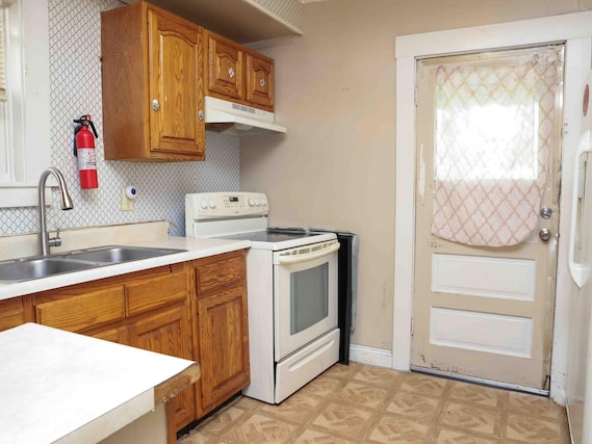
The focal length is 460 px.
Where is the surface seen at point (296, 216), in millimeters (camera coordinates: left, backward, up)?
(0, -3289, 37)

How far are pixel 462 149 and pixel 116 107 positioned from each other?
1.96 metres

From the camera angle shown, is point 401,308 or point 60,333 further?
point 401,308

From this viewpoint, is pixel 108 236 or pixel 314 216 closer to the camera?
pixel 108 236

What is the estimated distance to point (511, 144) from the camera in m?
2.62

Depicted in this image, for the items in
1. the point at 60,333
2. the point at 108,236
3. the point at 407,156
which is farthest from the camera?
the point at 407,156

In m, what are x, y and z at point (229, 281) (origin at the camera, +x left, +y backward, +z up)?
(0.35, -2.39, -0.31)

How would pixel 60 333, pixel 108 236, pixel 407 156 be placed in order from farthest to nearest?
pixel 407 156
pixel 108 236
pixel 60 333

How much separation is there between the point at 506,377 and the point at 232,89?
2393mm

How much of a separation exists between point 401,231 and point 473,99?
90 centimetres

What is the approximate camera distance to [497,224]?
2.66 metres

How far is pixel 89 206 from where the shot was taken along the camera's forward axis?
2.36m

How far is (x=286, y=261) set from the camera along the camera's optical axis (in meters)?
2.46

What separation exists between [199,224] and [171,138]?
591 millimetres

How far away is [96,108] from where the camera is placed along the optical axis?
2.38 m

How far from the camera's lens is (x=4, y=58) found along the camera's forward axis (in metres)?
2.05

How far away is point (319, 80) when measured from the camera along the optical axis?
10.3 ft

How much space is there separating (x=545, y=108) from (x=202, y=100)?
1911 mm

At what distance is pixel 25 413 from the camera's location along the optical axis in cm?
63

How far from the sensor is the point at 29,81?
81.3 inches

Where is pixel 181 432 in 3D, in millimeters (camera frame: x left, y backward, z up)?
(550, -2214, -1011)

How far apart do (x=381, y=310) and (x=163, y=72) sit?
1.96 m

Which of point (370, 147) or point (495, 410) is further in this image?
point (370, 147)
